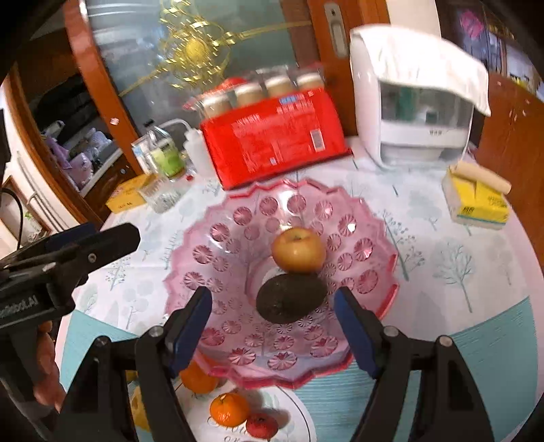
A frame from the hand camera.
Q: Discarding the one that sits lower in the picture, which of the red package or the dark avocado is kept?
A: the red package
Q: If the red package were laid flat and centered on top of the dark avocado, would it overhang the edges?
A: yes
